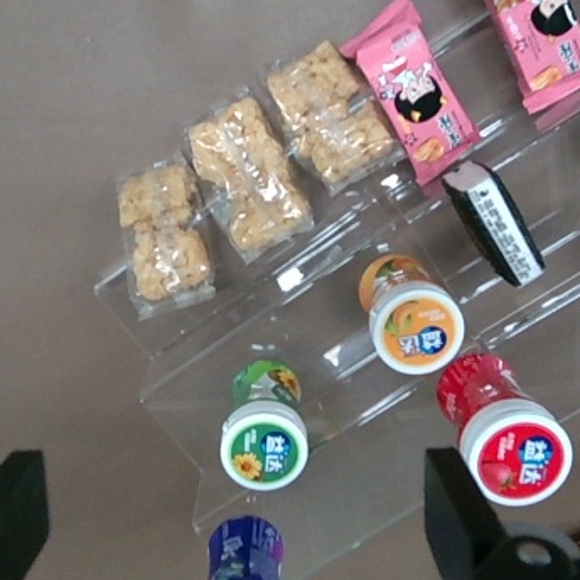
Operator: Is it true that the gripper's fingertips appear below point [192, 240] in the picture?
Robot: yes
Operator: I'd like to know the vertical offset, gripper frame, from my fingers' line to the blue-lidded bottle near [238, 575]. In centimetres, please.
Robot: 17.9 centimeters down
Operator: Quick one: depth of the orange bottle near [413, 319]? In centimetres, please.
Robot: 38.7 centimeters
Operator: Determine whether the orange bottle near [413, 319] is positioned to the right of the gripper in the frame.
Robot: yes
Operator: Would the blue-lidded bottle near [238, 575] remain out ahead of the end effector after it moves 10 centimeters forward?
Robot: yes
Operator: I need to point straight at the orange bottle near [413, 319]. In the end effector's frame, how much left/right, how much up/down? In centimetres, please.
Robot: 8.7 centimeters right / 2.9 centimeters down
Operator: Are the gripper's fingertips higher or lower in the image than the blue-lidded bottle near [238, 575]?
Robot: higher
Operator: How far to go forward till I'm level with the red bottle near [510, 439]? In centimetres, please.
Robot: 17.3 centimeters
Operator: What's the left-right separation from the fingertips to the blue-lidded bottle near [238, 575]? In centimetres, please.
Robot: 1.7 centimeters left
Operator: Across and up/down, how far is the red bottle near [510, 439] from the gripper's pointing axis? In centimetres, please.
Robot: 12.7 centimeters right / 7.7 centimeters down
